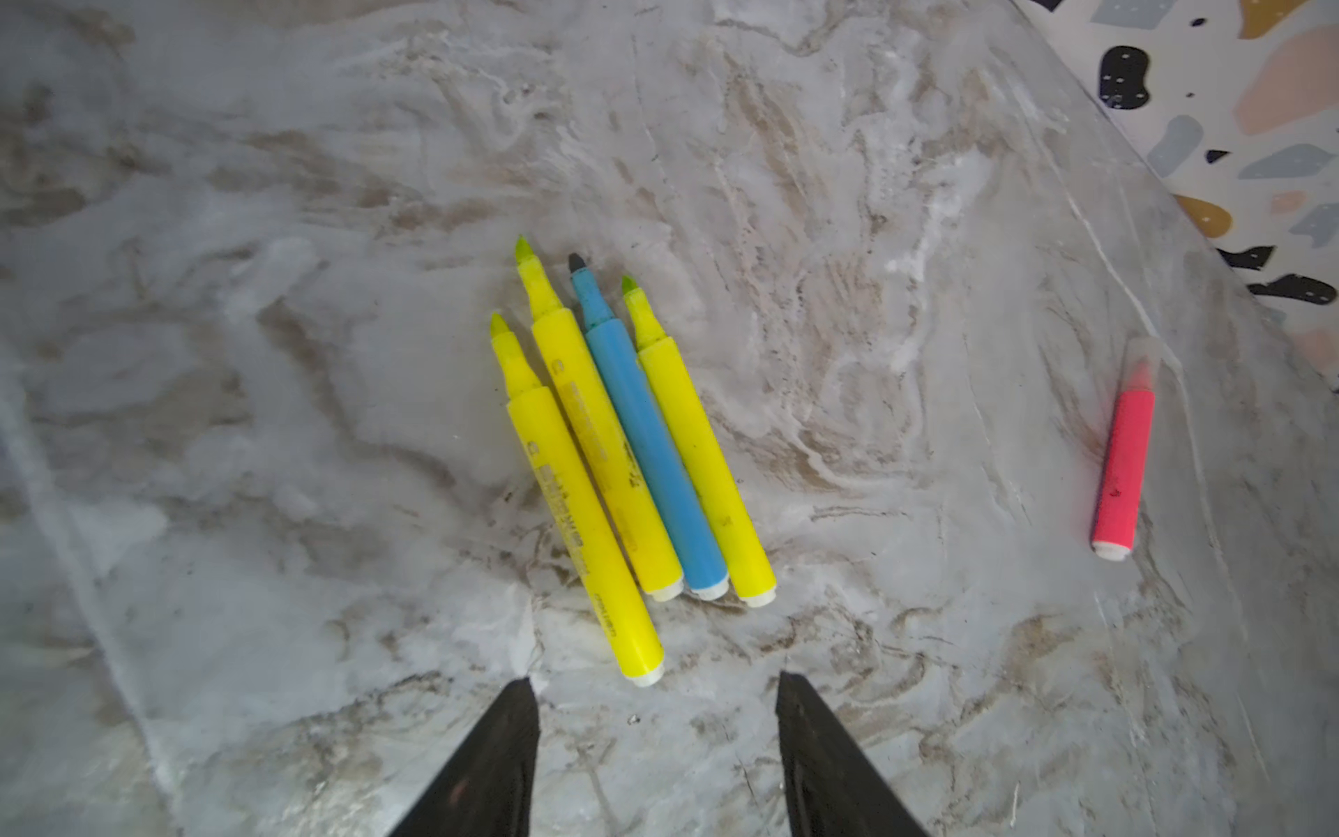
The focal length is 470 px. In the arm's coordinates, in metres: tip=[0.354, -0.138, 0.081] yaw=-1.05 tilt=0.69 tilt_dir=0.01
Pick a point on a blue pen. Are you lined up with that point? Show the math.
Blue pen: pixel (653, 448)
Going straight down, the gripper lands at: (577, 625)
Gap right in the picture ~ 0.022 m
Gap up in the picture ~ 0.057 m
Picture right, in the arm's axes = (cos(yaw), sin(yaw)) = (cos(-1.05), sin(-1.05)) = (0.498, -0.867)
Picture up, in the arm's axes = (-sin(yaw), cos(yaw)) = (0.867, 0.498)
Move = gap right * picture right + gap up * picture up = 0.022 * (0.498, -0.867) + 0.057 * (0.867, 0.498) = (0.060, 0.009) m
New position = tip + move = (0.354, -0.138) + (0.060, 0.009) = (0.414, -0.129) m
Distance to move = sqrt(0.060**2 + 0.009**2) = 0.061 m
Lined up (within 0.02 m)? 0.061 >= 0.02, so no
